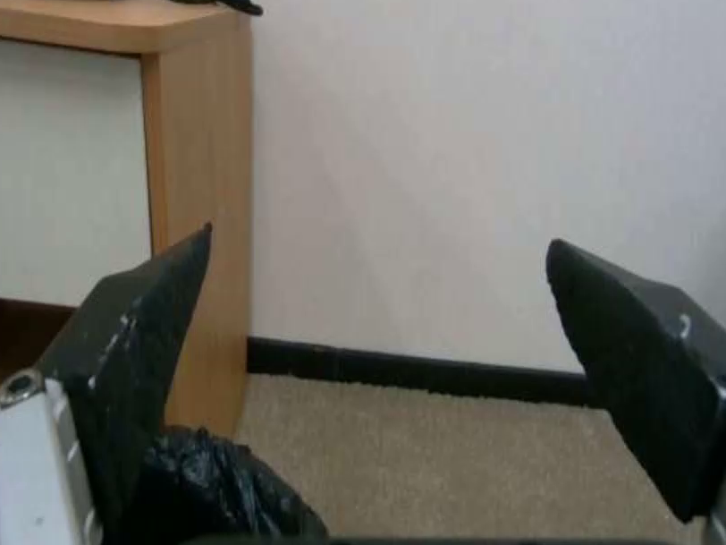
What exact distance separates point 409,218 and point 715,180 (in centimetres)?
46.5

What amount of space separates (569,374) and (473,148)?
363 millimetres

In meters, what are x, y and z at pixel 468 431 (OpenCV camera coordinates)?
(0.172, 0.194, 0.726)

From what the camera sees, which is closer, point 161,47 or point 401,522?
point 161,47

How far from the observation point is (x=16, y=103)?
0.27 metres

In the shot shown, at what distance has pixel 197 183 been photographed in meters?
0.39

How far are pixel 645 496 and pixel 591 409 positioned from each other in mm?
143

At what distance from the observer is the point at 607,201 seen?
0.68 meters

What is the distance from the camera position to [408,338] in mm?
746

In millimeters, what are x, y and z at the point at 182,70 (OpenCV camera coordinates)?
(-141, -119, 330)

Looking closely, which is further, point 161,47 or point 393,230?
point 393,230

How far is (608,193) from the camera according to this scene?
675 mm

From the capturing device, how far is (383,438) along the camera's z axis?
68.7 centimetres

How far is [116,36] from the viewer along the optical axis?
0.26 m

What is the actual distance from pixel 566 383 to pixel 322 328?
0.43m

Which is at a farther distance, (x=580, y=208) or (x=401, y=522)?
(x=580, y=208)

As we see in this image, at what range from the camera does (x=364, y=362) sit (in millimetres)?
750
